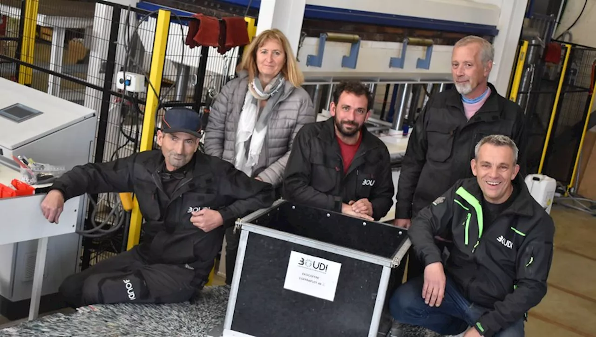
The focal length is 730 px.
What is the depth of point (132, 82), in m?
3.680
